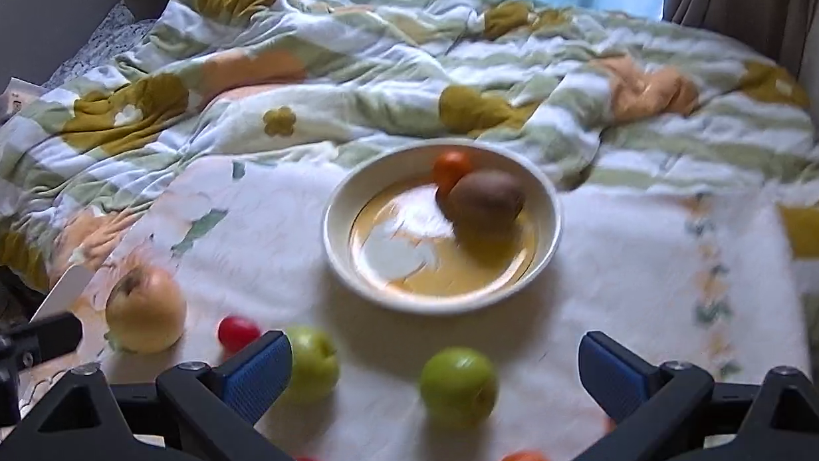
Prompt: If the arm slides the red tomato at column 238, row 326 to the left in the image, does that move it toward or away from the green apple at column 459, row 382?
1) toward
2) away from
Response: 2) away from

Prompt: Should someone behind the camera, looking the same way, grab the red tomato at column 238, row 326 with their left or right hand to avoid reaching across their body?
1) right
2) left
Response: 2) left

